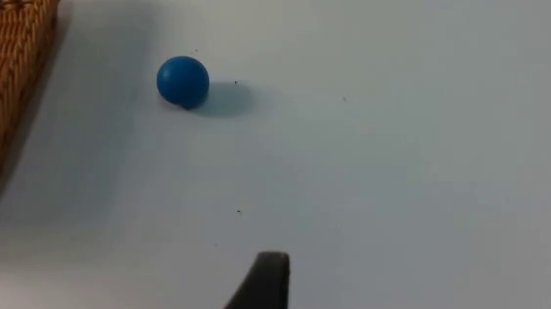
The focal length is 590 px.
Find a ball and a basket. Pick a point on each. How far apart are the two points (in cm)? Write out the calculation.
Ball: at (183, 82), depth ≈ 49.0 cm
Basket: at (24, 30), depth ≈ 49.8 cm
Gap in the image plane ≈ 13.9 cm
Depth gap = 49.8 - 49.0 = 0.8 cm
Distance = √(gap in the image plane² + depth gap²) = √(13.9² + 0.8²) = 13.9 cm
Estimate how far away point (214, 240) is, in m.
0.431
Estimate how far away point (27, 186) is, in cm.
46.8
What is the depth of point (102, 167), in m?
0.479
